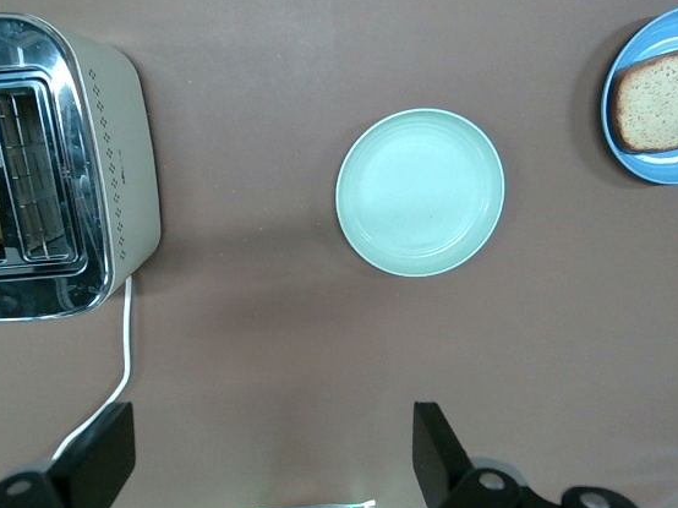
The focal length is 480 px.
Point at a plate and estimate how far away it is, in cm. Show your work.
Pixel: (421, 179)
Endpoints: (419, 109), (419, 276)
Apparent size = 276 - 109 = 167 px
True size: about 19.9 cm
Distance = focal length * true size / apparent size = 480 * 19.9 / 167 = 57.2 cm
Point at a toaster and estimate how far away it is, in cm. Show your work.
Pixel: (52, 96)
Endpoints: (16, 14), (54, 317)
Apparent size = sqrt((54 - 16)^2 + (317 - 14)^2) = 305 px
True size: about 24.4 cm
Distance = focal length * true size / apparent size = 480 * 24.4 / 305 = 38.4 cm
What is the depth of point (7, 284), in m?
0.40
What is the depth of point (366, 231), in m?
0.58
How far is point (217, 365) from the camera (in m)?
0.62
